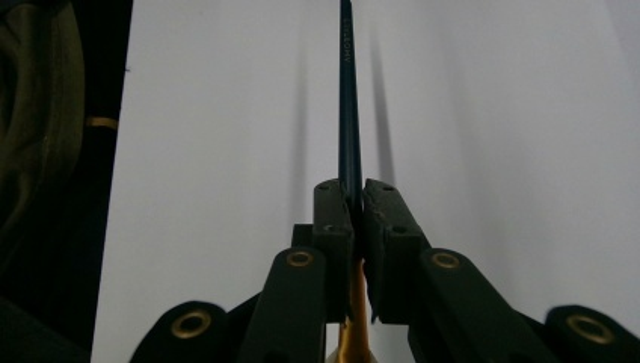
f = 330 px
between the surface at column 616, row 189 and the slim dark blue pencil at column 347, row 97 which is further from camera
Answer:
The surface at column 616, row 189.
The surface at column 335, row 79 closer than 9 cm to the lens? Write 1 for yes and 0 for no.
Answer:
0
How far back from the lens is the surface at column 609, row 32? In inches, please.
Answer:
7.8 in.
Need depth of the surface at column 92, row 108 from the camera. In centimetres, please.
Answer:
30.4 cm.
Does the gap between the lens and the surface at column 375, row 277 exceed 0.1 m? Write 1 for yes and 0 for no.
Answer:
0
